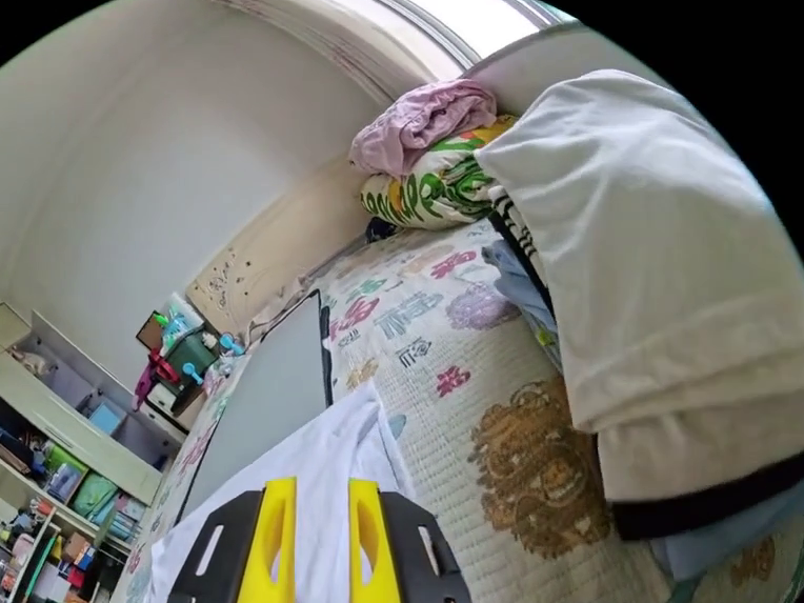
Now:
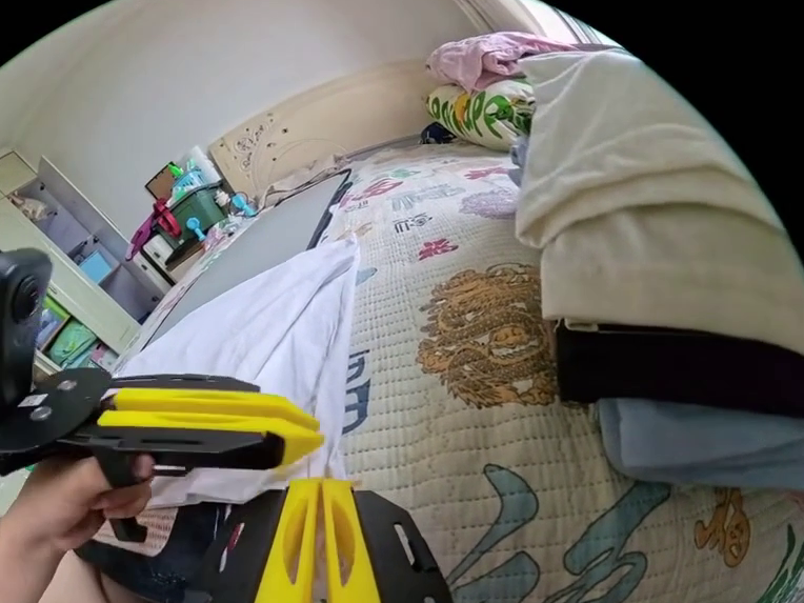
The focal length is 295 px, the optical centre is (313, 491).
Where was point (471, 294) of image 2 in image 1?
[508, 433]
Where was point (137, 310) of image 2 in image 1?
[151, 456]
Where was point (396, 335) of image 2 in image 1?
[456, 493]
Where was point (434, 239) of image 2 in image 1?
[443, 369]
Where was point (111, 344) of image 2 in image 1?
[133, 493]
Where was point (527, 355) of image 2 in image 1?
[578, 491]
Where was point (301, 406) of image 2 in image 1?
hidden
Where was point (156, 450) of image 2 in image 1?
moved
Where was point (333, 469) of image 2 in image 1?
out of view
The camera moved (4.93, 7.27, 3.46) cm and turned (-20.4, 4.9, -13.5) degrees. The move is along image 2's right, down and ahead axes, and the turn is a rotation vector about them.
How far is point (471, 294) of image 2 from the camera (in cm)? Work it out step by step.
In image 1: (508, 433)
Lens distortion: too large to triangulate
Depth ≈ 20.4 cm
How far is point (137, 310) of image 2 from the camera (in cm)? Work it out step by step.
In image 1: (151, 456)
Lens distortion: too large to triangulate
Depth ≈ 248.1 cm
